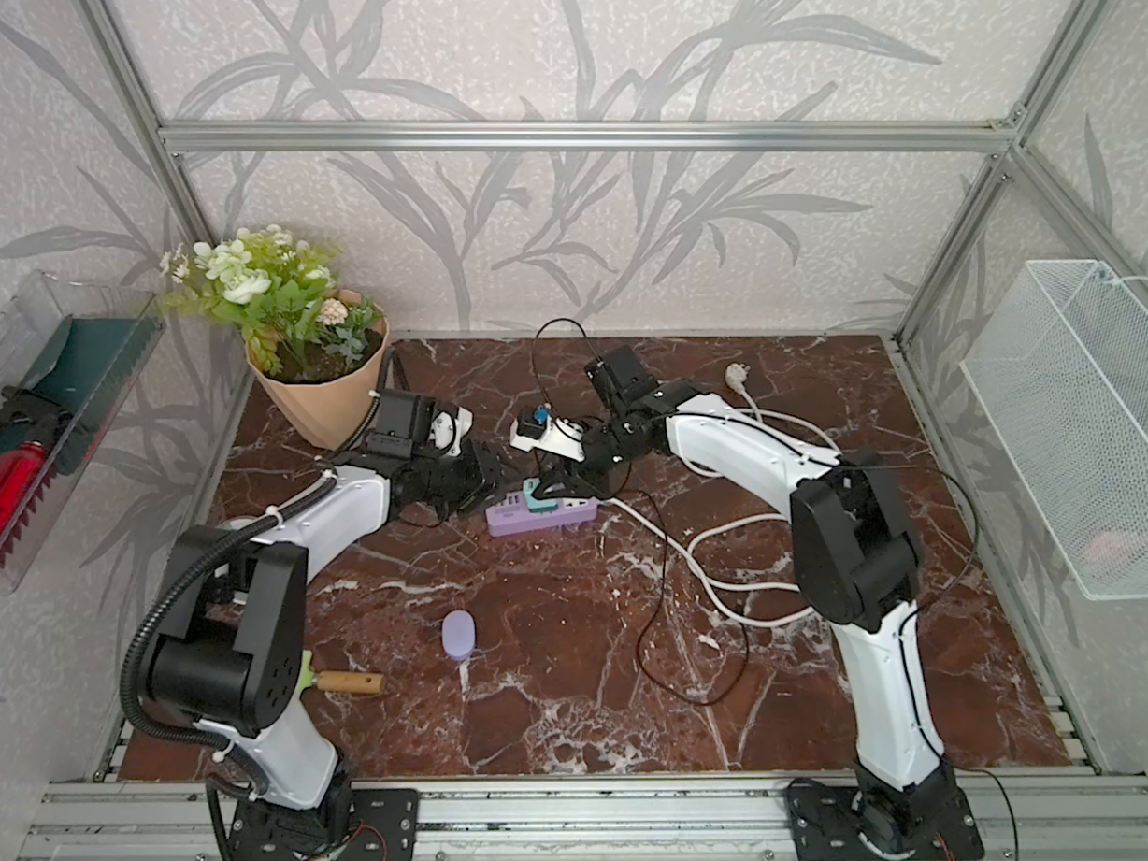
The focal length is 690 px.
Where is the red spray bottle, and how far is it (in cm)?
(1, 491), 61.3 cm
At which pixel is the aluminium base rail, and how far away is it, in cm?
(1064, 826), 76.3 cm
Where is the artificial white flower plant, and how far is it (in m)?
(276, 287), 0.887 m
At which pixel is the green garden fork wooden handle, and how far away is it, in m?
(347, 681), 0.832 m
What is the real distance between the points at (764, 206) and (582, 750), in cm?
81.8
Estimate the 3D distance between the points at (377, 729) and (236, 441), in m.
0.515
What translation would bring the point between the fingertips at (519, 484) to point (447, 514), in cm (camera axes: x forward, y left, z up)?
-5.7, 8.6, -3.0
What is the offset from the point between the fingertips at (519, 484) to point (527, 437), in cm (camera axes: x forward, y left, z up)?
-8.4, -1.4, 6.8
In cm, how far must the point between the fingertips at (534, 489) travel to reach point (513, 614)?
16.6
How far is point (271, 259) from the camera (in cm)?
90.1
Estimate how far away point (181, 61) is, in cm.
89.4
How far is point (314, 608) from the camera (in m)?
0.913
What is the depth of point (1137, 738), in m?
0.793
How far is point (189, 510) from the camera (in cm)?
106.5
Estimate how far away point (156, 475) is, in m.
0.999
